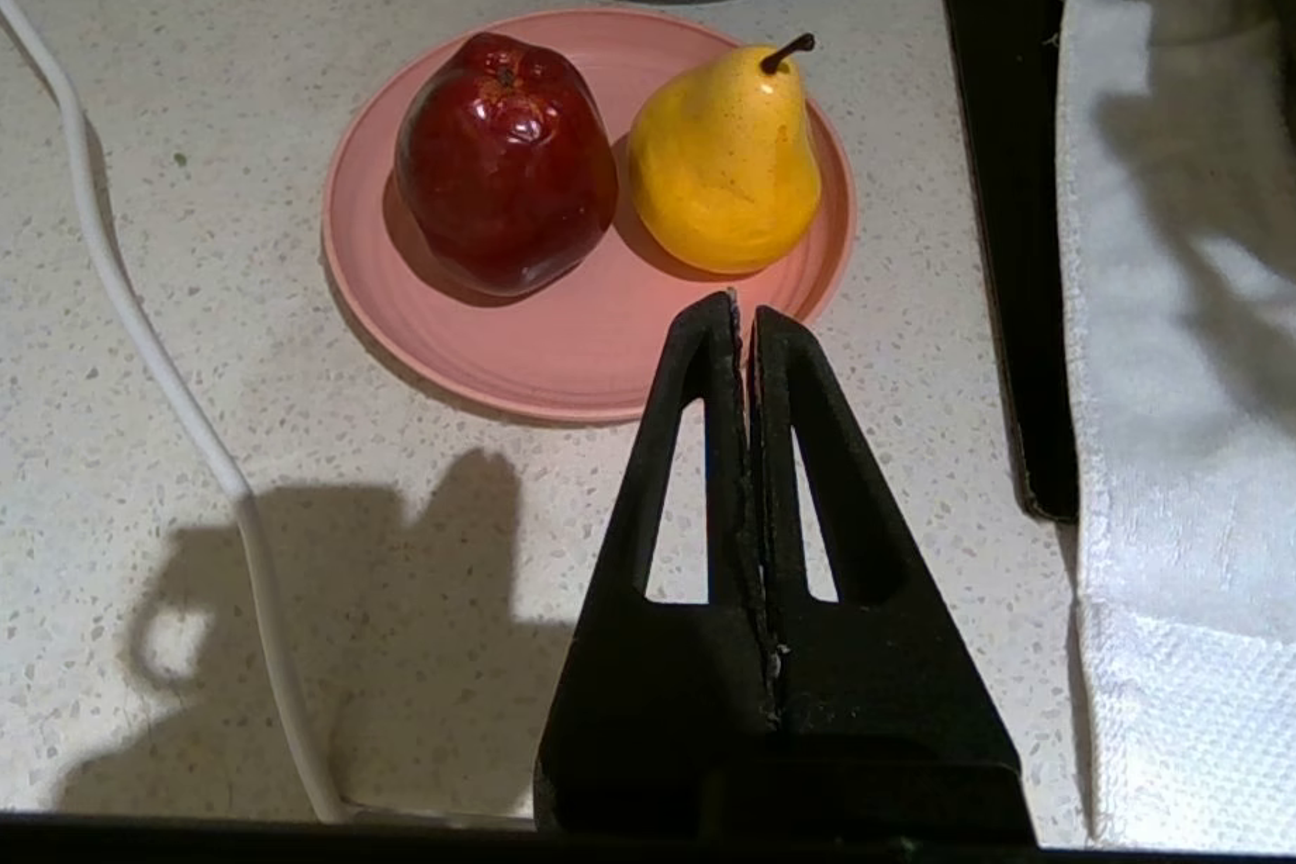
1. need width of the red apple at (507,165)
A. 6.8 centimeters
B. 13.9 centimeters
A
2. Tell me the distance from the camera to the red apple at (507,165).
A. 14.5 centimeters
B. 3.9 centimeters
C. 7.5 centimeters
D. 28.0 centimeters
D
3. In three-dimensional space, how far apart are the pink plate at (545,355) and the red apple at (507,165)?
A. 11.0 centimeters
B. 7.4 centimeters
B
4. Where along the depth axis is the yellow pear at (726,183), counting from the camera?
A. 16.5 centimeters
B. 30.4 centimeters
B
